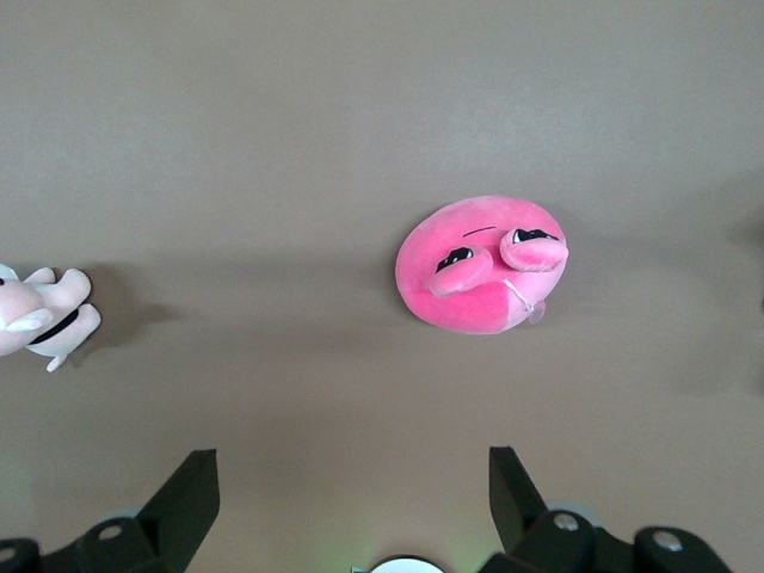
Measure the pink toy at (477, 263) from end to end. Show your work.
Actual span ≈ 17.5 cm
Endpoints: (401, 248), (557, 279)
Span in the image = √((557 − 401)² + (279 − 248)²) = 159 px
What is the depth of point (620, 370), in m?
0.609
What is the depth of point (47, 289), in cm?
59.7
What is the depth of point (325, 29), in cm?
55.7
